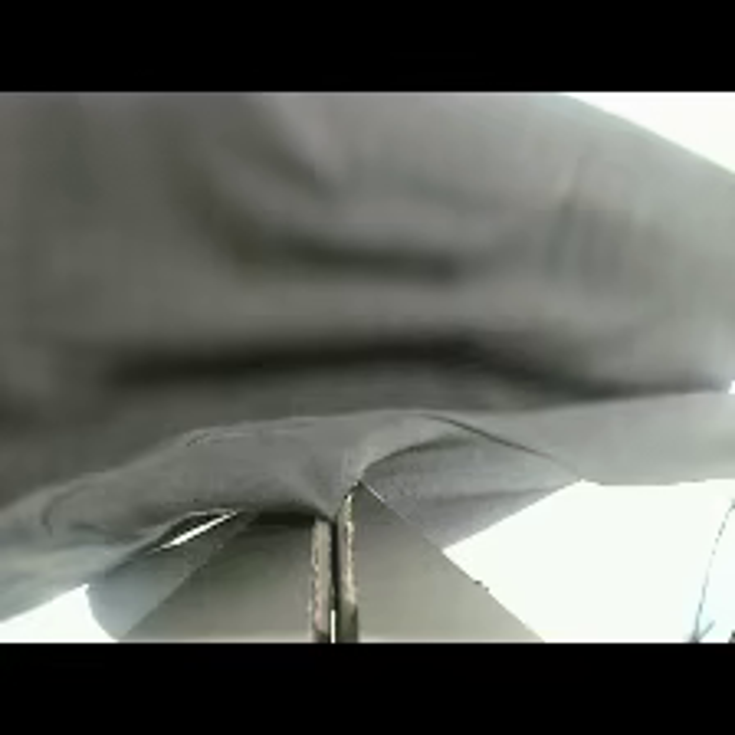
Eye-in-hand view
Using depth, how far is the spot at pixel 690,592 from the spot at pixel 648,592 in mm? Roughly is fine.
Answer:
84 millimetres
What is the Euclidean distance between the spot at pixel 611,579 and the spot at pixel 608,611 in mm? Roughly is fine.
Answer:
Approximately 31 millimetres.
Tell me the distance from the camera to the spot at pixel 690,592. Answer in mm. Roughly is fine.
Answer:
Approximately 675 millimetres.
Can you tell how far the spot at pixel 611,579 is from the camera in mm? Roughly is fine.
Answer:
The spot at pixel 611,579 sits about 569 millimetres away.
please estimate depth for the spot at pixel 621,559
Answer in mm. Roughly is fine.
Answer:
573 millimetres from the camera.
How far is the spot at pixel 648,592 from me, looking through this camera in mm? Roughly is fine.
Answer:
I'd say 618 millimetres.
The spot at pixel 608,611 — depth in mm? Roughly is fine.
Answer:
The spot at pixel 608,611 sits about 582 millimetres away.
